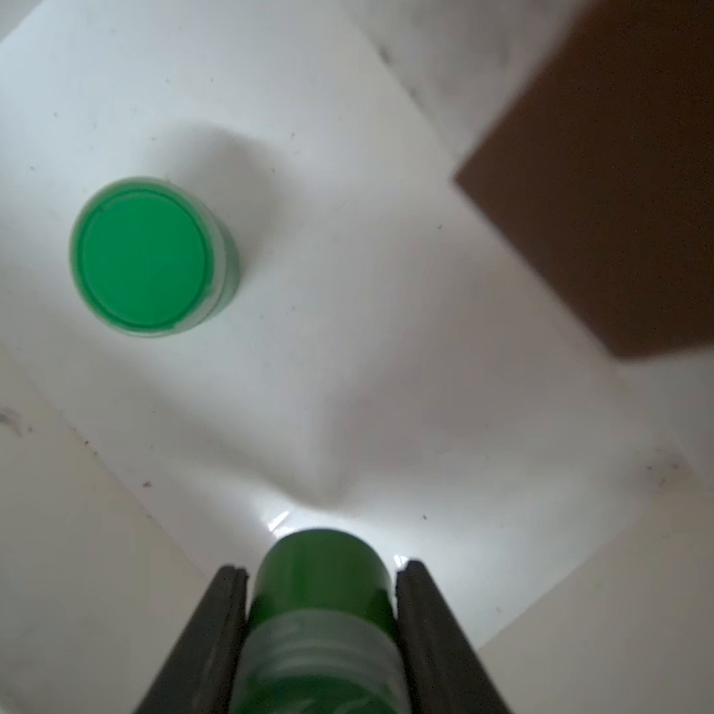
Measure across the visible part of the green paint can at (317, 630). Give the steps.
True span ≈ 2.4 cm
Endpoints: (248, 630), (395, 630)
Apparent span = 395 - 248 = 147 px
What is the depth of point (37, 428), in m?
0.126
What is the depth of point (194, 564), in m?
0.143
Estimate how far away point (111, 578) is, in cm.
11.5
